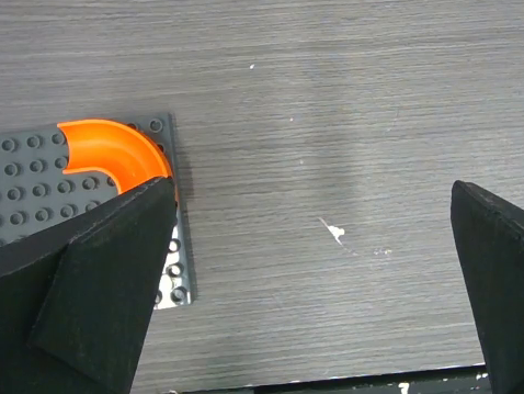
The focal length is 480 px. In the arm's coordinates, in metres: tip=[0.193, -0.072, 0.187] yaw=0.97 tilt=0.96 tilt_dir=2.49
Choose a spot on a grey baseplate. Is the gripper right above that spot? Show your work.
Grey baseplate: pixel (34, 197)
Spot straight below the gripper: (298, 181)
Error right in the picture ≈ -0.171 m
Error up in the picture ≈ -0.009 m
Picture right, in the arm's axes = (cos(yaw), sin(yaw)) = (cos(0.97), sin(0.97)) = (0.565, 0.825)
Picture up, in the arm's axes = (-sin(yaw), cos(yaw)) = (-0.825, 0.565)
Move = error right × picture right + error up × picture up = -0.171 × (0.565, 0.825) + (-0.009) × (-0.825, 0.565) = (-0.089, -0.146) m
New position = tip + move = (0.193, -0.072) + (-0.089, -0.146) = (0.104, -0.218) m
Length of the move = √((-0.089)² + (-0.146)²) = 0.171 m
Lined up (within 0.02 m)? 0.171 ≥ 0.02, so no
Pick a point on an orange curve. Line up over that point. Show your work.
Orange curve: pixel (112, 149)
Spot straight below the gripper: (298, 181)
Error right in the picture ≈ -0.117 m
Error up in the picture ≈ 0.020 m
Picture right, in the arm's axes = (cos(yaw), sin(yaw)) = (cos(0.97), sin(0.97)) = (0.565, 0.825)
Picture up, in the arm's axes = (-sin(yaw), cos(yaw)) = (-0.825, 0.565)
Move = error right × picture right + error up × picture up = -0.117 × (0.565, 0.825) + 0.020 × (-0.825, 0.565) = (-0.083, -0.085) m
New position = tip + move = (0.193, -0.072) + (-0.083, -0.085) = (0.110, -0.157) m
Length of the move = √((-0.083)² + (-0.085)²) = 0.119 m
Lined up already (within 0.02 m)? 0.119 ≥ 0.02, so no
